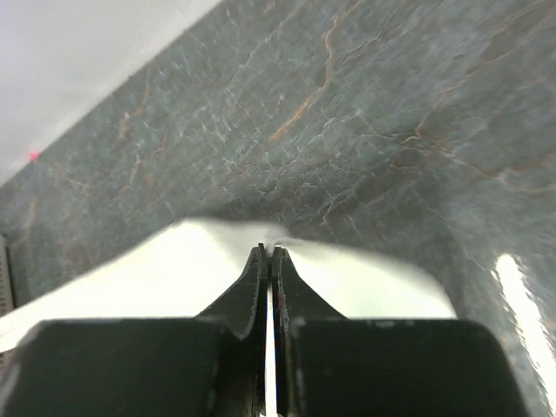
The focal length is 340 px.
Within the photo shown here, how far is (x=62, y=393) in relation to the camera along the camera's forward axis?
0.099 ft

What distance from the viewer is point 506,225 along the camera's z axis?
0.241 metres

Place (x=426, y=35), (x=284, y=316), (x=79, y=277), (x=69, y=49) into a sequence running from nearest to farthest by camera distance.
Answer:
(x=284, y=316) → (x=426, y=35) → (x=69, y=49) → (x=79, y=277)

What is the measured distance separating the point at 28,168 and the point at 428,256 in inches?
25.34

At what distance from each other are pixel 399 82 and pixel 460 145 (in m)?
0.071

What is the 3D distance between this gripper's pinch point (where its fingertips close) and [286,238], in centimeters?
18.3

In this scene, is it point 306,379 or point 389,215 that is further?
point 389,215

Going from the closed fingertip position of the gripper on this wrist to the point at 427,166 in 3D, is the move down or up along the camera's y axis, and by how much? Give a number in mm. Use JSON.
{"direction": "up", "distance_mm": 55}

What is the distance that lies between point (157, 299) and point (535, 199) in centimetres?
38.3

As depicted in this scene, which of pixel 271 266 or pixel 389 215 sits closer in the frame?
pixel 271 266

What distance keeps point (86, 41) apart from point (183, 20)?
0.112 meters

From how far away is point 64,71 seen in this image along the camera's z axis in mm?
413

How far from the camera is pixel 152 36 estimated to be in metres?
0.399

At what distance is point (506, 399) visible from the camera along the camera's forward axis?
3.0 cm

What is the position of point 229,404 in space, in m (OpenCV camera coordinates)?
(-0.006, 0.025, 0.044)

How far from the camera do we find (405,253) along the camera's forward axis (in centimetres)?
27.6

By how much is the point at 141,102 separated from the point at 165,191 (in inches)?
4.84

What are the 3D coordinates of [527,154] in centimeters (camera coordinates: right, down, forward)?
(17.5, -3.8, 23.4)

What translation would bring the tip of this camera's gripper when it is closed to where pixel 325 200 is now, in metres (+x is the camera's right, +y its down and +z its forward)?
(0.046, -0.029, 0.161)

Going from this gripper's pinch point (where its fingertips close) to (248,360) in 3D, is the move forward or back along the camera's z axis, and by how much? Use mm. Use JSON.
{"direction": "back", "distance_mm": 101}

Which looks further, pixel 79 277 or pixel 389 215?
pixel 79 277

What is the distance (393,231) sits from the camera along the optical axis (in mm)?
280

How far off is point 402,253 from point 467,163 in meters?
0.084

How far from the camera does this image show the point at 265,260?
0.128m

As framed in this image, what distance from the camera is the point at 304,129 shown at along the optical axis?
12.56 inches

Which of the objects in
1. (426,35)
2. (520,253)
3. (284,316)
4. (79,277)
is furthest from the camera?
(79,277)

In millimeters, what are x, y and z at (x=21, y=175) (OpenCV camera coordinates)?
(-452, -61, 595)
